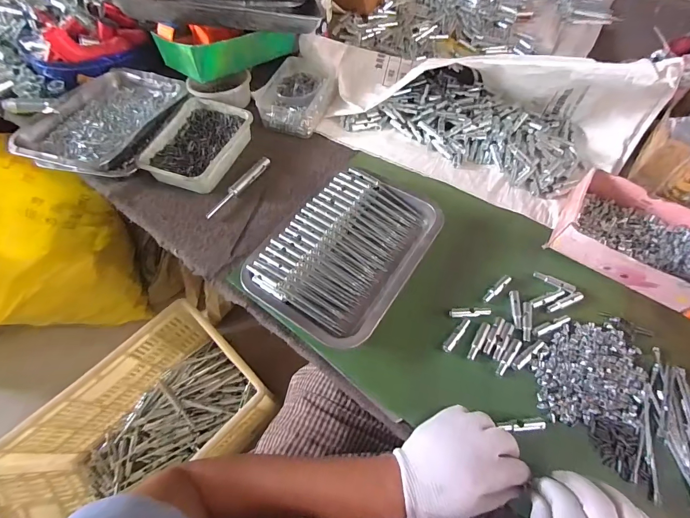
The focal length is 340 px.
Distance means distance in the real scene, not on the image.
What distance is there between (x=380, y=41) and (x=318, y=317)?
0.671 meters

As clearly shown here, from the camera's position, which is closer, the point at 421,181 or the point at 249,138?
the point at 421,181

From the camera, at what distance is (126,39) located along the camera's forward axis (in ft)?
2.209

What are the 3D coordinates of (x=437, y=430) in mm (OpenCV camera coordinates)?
(95, 176, 346)

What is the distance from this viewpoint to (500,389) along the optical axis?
38.6 cm

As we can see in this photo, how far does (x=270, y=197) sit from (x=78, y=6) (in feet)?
2.134

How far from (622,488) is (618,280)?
24.4 centimetres

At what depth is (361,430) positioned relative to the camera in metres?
0.505

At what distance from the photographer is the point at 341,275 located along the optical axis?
44.2 centimetres

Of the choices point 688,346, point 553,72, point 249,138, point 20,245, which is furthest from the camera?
point 20,245

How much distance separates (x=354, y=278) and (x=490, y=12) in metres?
0.801

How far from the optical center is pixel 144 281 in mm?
1138

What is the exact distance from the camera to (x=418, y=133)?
1.981 ft

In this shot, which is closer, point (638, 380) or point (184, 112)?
point (638, 380)

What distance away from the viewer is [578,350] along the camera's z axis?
0.407 m

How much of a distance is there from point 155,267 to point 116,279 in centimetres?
12.0

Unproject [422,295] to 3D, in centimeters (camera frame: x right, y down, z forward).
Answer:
(10.2, 4.8, 44.5)

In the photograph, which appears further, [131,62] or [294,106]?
[131,62]

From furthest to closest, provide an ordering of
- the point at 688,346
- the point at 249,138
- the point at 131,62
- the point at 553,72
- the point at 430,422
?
the point at 131,62 > the point at 249,138 > the point at 553,72 > the point at 688,346 > the point at 430,422

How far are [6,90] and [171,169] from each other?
1.455 feet

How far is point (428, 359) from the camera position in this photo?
1.334ft

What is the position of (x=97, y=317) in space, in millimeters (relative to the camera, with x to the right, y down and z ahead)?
(-769, 182, 1049)

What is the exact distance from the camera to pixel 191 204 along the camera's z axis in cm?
53.9
